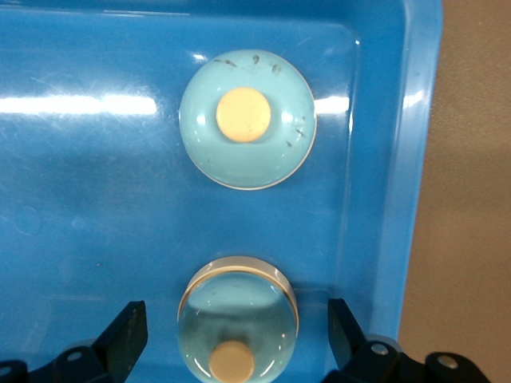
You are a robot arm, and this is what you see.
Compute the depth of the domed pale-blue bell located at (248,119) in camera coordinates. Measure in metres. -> 0.112 m
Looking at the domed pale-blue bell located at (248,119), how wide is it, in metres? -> 0.056 m
